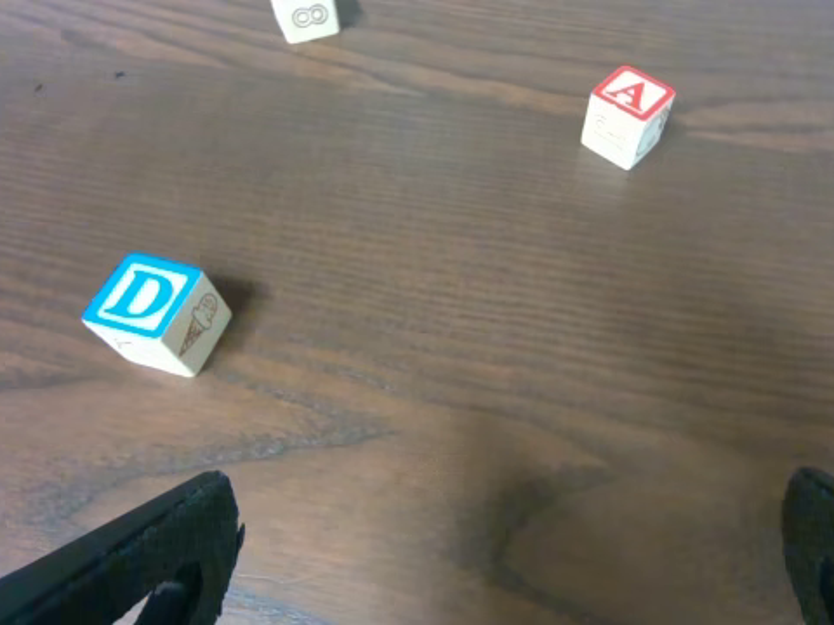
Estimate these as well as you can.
Q1. need to line the fingers up with the cube located at (155,313), which way, left or right?
A1. left

